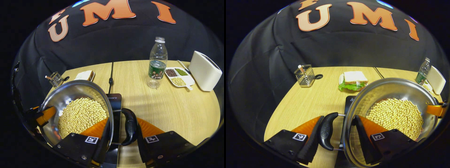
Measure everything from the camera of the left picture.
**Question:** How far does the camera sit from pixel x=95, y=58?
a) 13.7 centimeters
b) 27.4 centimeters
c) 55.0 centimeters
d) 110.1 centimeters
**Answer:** c) 55.0 centimeters

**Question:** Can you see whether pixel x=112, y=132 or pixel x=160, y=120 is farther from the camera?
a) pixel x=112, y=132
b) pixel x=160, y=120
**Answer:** b) pixel x=160, y=120

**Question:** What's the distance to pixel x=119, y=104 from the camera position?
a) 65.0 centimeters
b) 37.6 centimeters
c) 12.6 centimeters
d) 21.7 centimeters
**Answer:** d) 21.7 centimeters

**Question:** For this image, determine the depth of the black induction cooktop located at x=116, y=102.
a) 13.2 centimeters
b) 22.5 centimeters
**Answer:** b) 22.5 centimeters

